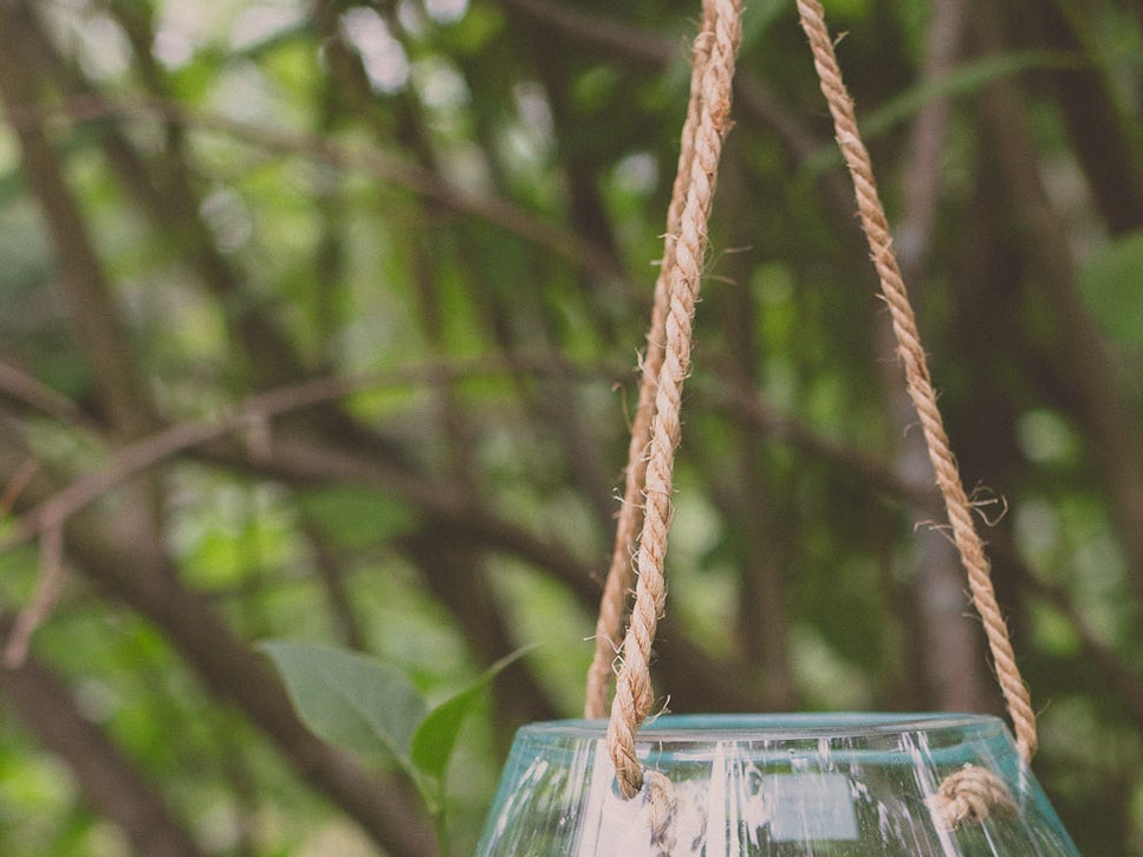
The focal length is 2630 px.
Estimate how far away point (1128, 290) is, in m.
0.769
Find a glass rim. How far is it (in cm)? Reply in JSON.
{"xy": [784, 724], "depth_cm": 51.5}
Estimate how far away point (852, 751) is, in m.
0.501
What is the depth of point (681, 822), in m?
0.500
